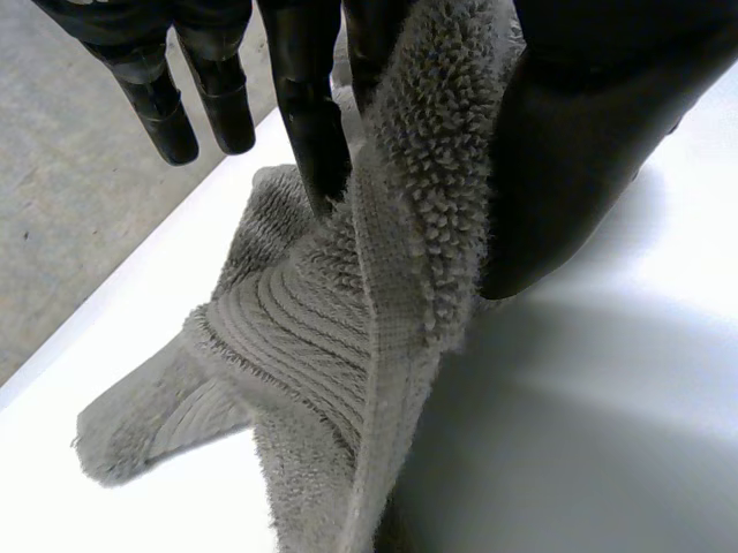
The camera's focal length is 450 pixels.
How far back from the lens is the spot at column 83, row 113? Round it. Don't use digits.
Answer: Fifty-six centimetres
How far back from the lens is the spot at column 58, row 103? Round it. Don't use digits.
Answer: Fifty-five centimetres
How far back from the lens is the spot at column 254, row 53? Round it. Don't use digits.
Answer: Sixty-eight centimetres
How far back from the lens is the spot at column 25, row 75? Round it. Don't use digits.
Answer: Fifty-two centimetres
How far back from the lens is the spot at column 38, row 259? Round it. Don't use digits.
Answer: Fifty-five centimetres
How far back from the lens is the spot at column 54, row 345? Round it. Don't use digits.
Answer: Fifty-two centimetres
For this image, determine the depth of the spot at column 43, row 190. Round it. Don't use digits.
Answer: Fifty-five centimetres
